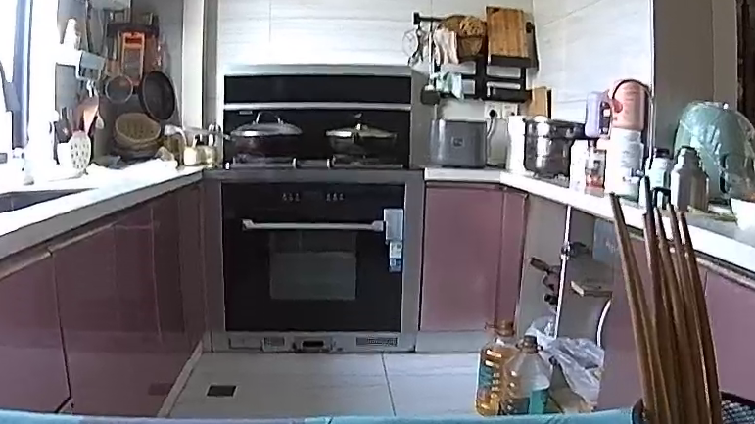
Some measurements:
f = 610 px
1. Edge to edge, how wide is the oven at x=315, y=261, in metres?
Roughly 0.865 metres
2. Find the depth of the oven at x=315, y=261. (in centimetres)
Roughly 246.8 centimetres
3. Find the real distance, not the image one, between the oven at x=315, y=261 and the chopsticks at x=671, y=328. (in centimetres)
Roughly 219.8 centimetres
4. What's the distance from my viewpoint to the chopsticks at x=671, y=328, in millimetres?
Roughly 301 millimetres
